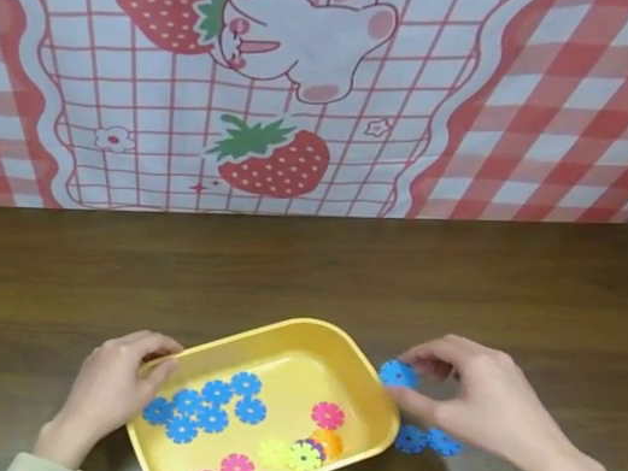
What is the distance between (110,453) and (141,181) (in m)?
0.369

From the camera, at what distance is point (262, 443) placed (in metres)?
0.582

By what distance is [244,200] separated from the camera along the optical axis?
0.774 meters

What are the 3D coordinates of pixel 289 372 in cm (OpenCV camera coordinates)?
(-2.5, 16.2, 63.5)

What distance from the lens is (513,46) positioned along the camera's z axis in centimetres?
64.2

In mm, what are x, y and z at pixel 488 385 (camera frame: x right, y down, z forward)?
(127, 127, 493)

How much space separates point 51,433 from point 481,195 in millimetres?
606

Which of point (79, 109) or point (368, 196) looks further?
point (368, 196)

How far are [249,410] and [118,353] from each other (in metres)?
0.172

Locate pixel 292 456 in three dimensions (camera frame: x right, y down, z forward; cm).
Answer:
(-2.0, 24.0, 57.7)

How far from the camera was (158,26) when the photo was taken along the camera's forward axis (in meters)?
0.544

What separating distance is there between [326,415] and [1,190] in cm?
51.8

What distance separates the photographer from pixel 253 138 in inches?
26.57

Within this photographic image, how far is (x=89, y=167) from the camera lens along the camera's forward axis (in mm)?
699

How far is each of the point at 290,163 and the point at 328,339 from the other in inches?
9.14

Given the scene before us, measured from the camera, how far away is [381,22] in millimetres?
576

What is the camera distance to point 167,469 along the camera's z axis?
1.779ft

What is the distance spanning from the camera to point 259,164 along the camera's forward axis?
719 millimetres

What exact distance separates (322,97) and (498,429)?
0.375 metres
